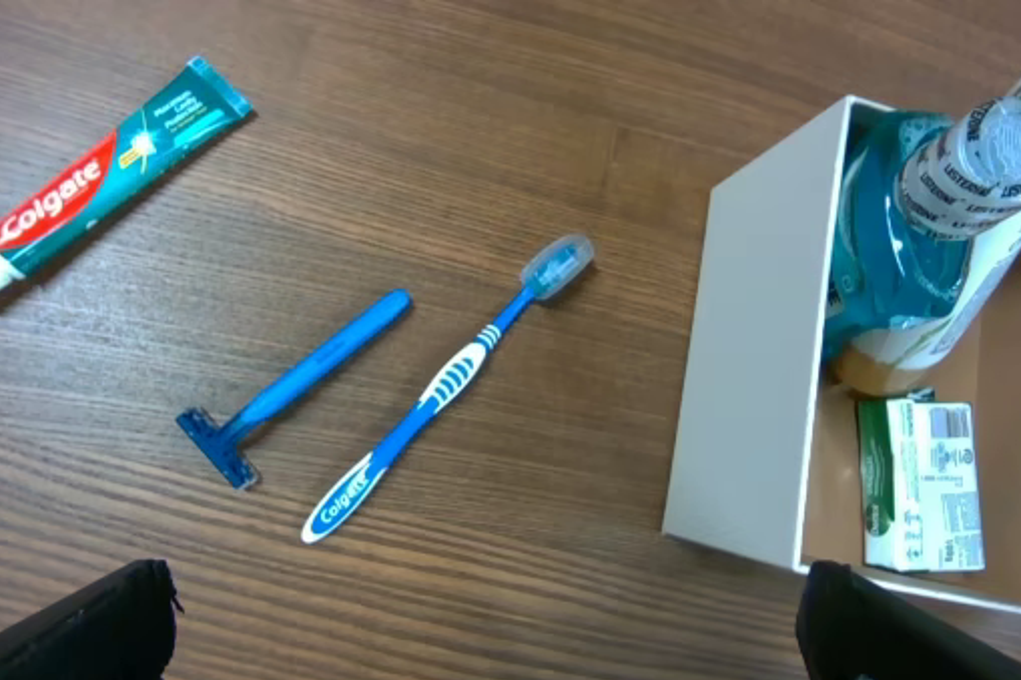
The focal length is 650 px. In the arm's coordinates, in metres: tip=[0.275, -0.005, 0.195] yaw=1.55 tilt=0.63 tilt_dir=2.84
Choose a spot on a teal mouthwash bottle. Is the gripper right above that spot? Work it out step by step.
Teal mouthwash bottle: at (941, 177)
Going straight down, the gripper lands at: (398, 499)
Error right in the picture ≈ 0.157 m
Error up in the picture ≈ 0.106 m
Picture right, in the arm's axes = (cos(yaw), sin(yaw)) = (cos(1.55), sin(1.55)) = (0.021, 1.000)
Picture up, in the arm's axes = (-sin(yaw), cos(yaw)) = (-1.000, 0.021)
Move = error right · picture right + error up · picture up = 0.157 · (0.021, 1.000) + 0.106 · (-1.000, 0.021) = (-0.103, 0.159) m
Goal = tip + move = (0.275, -0.005) + (-0.103, 0.159) = (0.172, 0.154) m
Distance to move = √((-0.103)² + 0.159²) = 0.189 m
Lined up (within 0.02 m)? 0.189 ≥ 0.02, so no
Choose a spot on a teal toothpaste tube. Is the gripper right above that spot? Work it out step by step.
Teal toothpaste tube: at (197, 107)
Going straight down, the gripper lands at: (398, 499)
Error right in the picture ≈ -0.096 m
Error up in the picture ≈ 0.174 m
Picture right, in the arm's axes = (cos(yaw), sin(yaw)) = (cos(1.55), sin(1.55)) = (0.021, 1.000)
Picture up, in the arm's axes = (-sin(yaw), cos(yaw)) = (-1.000, 0.021)
Move = error right · picture right + error up · picture up = -0.096 · (0.021, 1.000) + 0.174 · (-1.000, 0.021) = (-0.176, -0.092) m
Goal = tip + move = (0.275, -0.005) + (-0.176, -0.092) = (0.099, -0.097) m
Distance to move = √((-0.176)² + (-0.092)²) = 0.199 m
Lined up (within 0.02 m)? 0.199 ≥ 0.02, so no
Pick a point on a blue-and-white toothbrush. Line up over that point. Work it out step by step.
Blue-and-white toothbrush: at (562, 259)
Going straight down, the gripper lands at: (398, 499)
Error right in the picture ≈ 0.073 m
Error up in the picture ≈ 0.112 m
Picture right, in the arm's axes = (cos(yaw), sin(yaw)) = (cos(1.55), sin(1.55)) = (0.021, 1.000)
Picture up, in the arm's axes = (-sin(yaw), cos(yaw)) = (-1.000, 0.021)
Move = error right · picture right + error up · picture up = 0.073 · (0.021, 1.000) + 0.112 · (-1.000, 0.021) = (-0.110, 0.075) m
Goal = tip + move = (0.275, -0.005) + (-0.110, 0.075) = (0.165, 0.070) m
Distance to move = √((-0.110)² + 0.075²) = 0.133 m
Already lined up (within 0.02 m)? 0.133 ≥ 0.02, so no
